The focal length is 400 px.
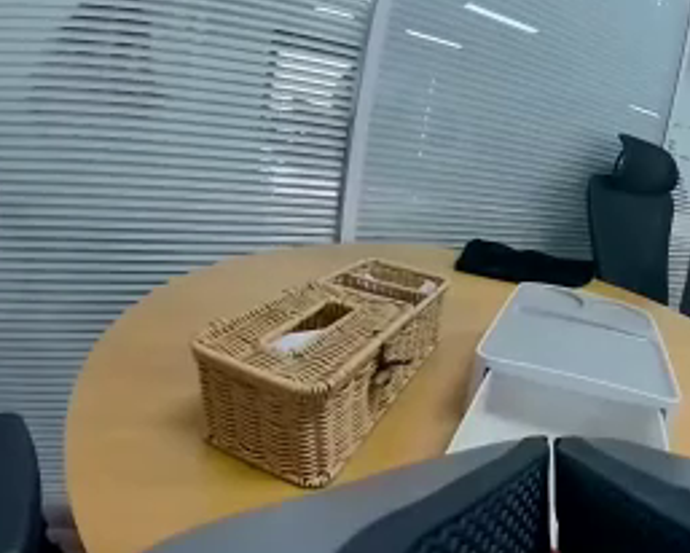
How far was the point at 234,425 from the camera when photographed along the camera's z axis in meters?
0.337

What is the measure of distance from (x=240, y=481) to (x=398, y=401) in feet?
0.554

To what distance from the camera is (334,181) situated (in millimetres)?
923

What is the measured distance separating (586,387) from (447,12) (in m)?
0.870

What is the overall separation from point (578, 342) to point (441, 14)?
2.625 feet

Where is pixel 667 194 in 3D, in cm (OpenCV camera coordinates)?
(99.4, -26.3, 98.8)

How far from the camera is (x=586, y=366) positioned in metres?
0.330

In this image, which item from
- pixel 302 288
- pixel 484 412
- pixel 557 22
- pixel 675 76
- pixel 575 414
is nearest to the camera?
pixel 575 414

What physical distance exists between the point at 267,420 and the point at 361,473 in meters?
0.087

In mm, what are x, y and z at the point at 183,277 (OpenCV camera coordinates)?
(-256, 4, 696)

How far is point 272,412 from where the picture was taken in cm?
30.9

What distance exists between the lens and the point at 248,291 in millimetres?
666

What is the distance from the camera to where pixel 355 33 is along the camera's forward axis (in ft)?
2.660

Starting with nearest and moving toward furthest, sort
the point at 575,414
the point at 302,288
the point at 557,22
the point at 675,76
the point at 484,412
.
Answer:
the point at 575,414 → the point at 484,412 → the point at 302,288 → the point at 557,22 → the point at 675,76

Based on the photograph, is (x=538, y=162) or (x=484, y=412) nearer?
(x=484, y=412)

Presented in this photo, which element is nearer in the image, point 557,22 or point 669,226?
point 557,22

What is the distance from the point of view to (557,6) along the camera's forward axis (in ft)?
2.720

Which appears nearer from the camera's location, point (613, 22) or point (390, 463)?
point (390, 463)

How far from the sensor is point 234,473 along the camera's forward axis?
0.332 m

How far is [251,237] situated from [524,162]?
27.44 inches

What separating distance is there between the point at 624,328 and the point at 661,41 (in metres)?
1.165

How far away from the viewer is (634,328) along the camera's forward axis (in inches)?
15.65

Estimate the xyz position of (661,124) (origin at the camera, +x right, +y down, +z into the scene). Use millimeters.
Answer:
(1013, -526, 1010)
